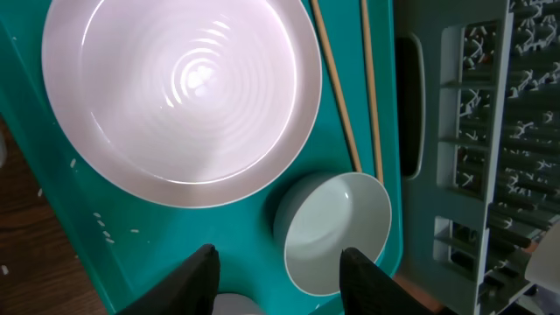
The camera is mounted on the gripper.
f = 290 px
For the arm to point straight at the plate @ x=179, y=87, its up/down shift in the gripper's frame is 3 cm up.
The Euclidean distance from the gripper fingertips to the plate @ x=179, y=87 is 16 cm.
